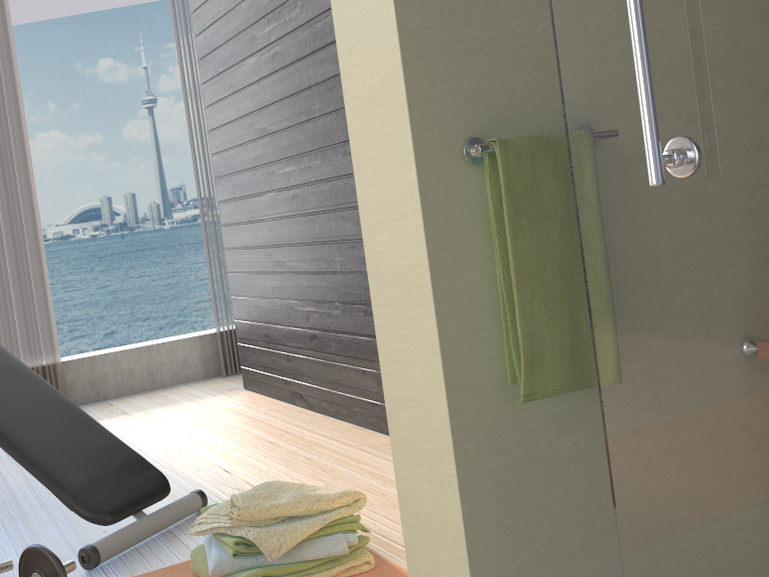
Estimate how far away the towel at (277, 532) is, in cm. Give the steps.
Edges: (195, 520), (356, 515)
Real size ≈ 41.8 cm
Size in the image = √((356 - 195)² + (520 - 515)²) = 161 px
Focal length ≈ 880 px
Distance = focal length · real size / size in the image = 880 · 41.8 / 161 = 228.5 cm
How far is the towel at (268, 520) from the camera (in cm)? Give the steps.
Edges: (191, 533), (366, 497)
Real size ≈ 45.8 cm
Size in the image = √((366 - 191)² + (533 - 497)²) = 179 px
Distance = focal length · real size / size in the image = 880 · 45.8 / 179 = 225.2 cm
